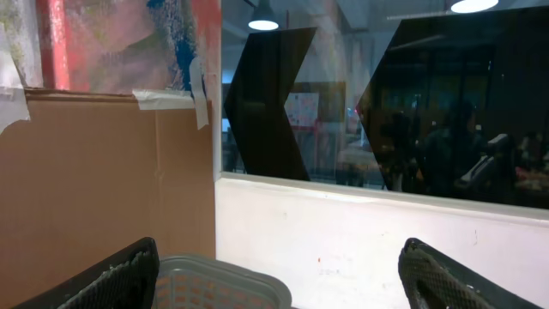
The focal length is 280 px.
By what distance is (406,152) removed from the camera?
2.331ft

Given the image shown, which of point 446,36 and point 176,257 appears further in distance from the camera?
point 446,36

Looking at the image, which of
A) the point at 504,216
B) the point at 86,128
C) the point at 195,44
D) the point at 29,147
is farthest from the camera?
the point at 195,44

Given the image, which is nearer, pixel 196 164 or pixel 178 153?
pixel 178 153

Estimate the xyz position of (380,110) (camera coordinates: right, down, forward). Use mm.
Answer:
(269, -114, 721)

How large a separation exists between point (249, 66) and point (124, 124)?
1.343 feet

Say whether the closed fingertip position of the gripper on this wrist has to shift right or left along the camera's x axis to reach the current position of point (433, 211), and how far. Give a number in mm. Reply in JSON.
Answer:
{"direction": "right", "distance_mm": 374}

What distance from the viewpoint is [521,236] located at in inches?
23.51

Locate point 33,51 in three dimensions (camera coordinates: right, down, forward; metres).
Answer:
(-0.382, -0.161, 0.433)

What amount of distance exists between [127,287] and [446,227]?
2.408ft

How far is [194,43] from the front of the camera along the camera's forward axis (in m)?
0.754

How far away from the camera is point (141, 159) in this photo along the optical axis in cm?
61.7

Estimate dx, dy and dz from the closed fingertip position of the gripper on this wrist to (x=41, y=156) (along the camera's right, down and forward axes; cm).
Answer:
(-37.6, -3.0, 34.7)

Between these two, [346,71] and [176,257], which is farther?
[346,71]

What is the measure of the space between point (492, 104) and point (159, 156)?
0.783 metres

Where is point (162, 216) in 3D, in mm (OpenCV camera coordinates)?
(-281, 154, 686)

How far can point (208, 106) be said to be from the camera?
2.706 ft

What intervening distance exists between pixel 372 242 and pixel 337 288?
173 mm

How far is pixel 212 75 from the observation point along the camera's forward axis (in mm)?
834

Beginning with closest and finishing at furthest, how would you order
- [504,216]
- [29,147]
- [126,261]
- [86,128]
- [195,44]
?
1. [126,261]
2. [29,147]
3. [86,128]
4. [504,216]
5. [195,44]

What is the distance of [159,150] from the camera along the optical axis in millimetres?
662

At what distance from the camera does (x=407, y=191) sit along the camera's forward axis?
72.0cm

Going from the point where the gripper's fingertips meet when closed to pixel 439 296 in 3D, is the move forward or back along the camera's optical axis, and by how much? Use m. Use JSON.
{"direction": "back", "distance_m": 0.020}

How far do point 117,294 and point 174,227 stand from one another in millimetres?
702

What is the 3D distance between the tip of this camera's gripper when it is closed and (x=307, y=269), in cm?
76.8

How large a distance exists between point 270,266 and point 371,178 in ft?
1.308

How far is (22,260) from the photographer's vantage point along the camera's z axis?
1.405ft
